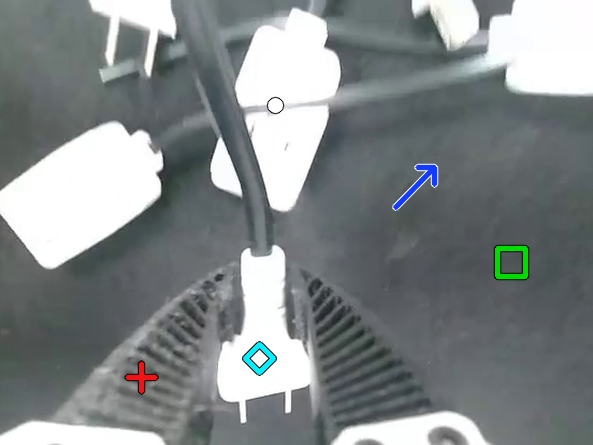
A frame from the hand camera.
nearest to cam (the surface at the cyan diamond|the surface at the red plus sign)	the surface at the red plus sign
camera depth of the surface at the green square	18.2 centimeters
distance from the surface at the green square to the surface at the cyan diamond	11.0 centimeters
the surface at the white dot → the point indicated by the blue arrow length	6.0 centimeters
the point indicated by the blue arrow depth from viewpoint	17.2 centimeters
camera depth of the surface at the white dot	15.9 centimeters
